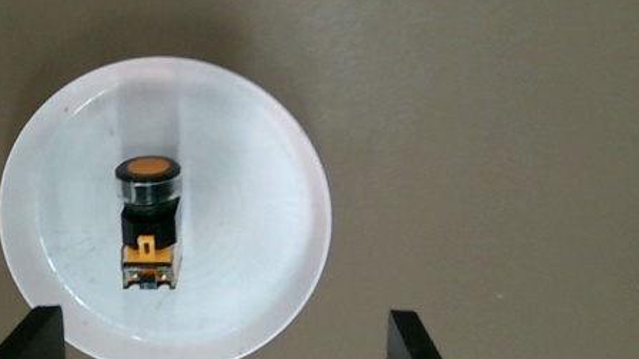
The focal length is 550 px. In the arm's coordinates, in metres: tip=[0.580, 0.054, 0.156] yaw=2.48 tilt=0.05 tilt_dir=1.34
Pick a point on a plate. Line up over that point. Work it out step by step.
Plate: at (251, 205)
Where the gripper would land: (239, 182)
Error right in the picture: about 0.006 m
Error up in the picture: about -0.014 m
Picture right, in the arm's axes = (cos(yaw), sin(yaw)) = (cos(2.48), sin(2.48)) = (-0.789, 0.614)
Picture up, in the arm's axes = (-sin(yaw), cos(yaw)) = (-0.614, -0.789)
Move = error right * picture right + error up * picture up = 0.006 * (-0.789, 0.614) + (-0.014) * (-0.614, -0.789) = (0.004, 0.015) m
New position = tip + move = (0.580, 0.054) + (0.004, 0.015) = (0.584, 0.069) m
Distance to move = sqrt(0.004^2 + 0.015^2) = 0.016 m
Lined up to begin with (within 0.02 m)? 0.016 < 0.02, so yes
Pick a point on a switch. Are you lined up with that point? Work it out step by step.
Switch: at (147, 205)
Where the gripper would land: (239, 182)
Error right in the picture: about -0.048 m
Error up in the picture: about -0.002 m
Picture right, in the arm's axes = (cos(yaw), sin(yaw)) = (cos(2.48), sin(2.48)) = (-0.789, 0.614)
Picture up, in the arm's axes = (-sin(yaw), cos(yaw)) = (-0.614, -0.789)
Move = error right * picture right + error up * picture up = -0.048 * (-0.789, 0.614) + (-0.002) * (-0.614, -0.789) = (0.039, -0.028) m
New position = tip + move = (0.580, 0.054) + (0.039, -0.028) = (0.619, 0.026) m
Distance to move = sqrt(0.039^2 + (-0.028)^2) = 0.048 m
Lined up (within 0.02 m)? 0.048 >= 0.02, so no
